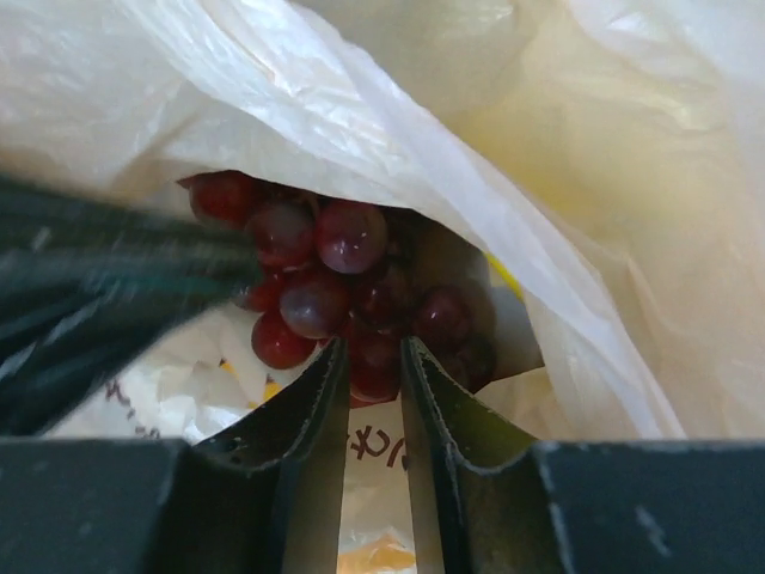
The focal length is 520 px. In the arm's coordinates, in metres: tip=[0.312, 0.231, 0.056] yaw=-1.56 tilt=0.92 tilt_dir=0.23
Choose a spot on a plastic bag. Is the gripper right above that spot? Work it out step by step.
Plastic bag: at (679, 118)
Spot straight below the gripper: (378, 347)
Gap right in the picture ~ 0.090 m
Gap up in the picture ~ 0.071 m
Picture right, in the arm's axes = (cos(yaw), sin(yaw)) = (cos(-1.56), sin(-1.56)) = (0.011, -1.000)
Picture up, in the arm's axes = (-sin(yaw), cos(yaw)) = (1.000, 0.011)
Move = gap right * picture right + gap up * picture up = 0.090 * (0.011, -1.000) + 0.071 * (1.000, 0.011) = (0.072, -0.089) m
Goal = tip + move = (0.312, 0.231) + (0.072, -0.089) = (0.384, 0.142) m
Distance to move = sqrt(0.072**2 + (-0.089)**2) = 0.114 m
Lined up (within 0.02 m)? 0.114 >= 0.02, so no
